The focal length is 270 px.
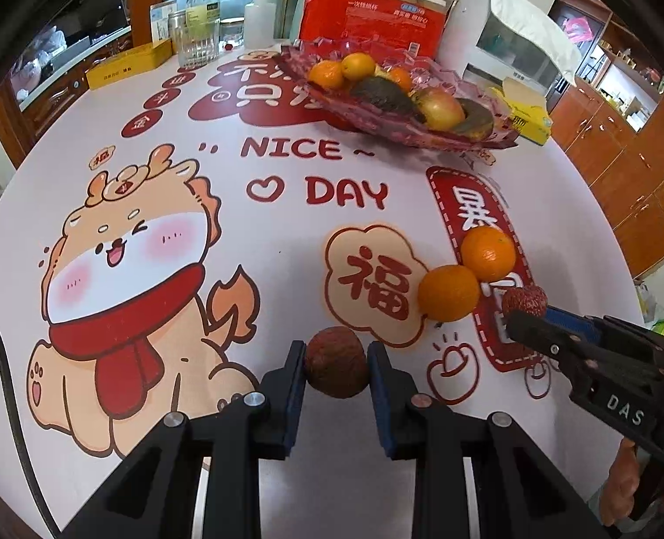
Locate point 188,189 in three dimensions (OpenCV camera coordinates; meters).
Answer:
(-0.116, -0.066, 0.190)

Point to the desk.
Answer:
(256,283)

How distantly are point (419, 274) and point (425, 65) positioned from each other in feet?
1.09

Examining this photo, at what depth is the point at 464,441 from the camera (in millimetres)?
60

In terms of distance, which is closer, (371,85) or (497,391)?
(497,391)

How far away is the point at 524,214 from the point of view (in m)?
0.26

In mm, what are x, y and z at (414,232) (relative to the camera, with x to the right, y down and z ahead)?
(65, -29, 204)

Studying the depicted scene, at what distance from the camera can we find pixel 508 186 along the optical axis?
27.5 centimetres

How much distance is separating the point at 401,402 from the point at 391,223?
0.15 metres

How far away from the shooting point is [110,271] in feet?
0.48

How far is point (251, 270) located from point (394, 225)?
112 millimetres

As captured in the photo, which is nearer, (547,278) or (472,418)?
(472,418)

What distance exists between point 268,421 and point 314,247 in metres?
0.13

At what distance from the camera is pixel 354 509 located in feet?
0.35

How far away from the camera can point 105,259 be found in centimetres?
15.0

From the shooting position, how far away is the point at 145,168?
19.6 cm

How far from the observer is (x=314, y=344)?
10.8 cm

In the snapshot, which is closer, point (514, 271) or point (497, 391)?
point (497, 391)

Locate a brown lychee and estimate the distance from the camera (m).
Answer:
[336,360], 0.102 m
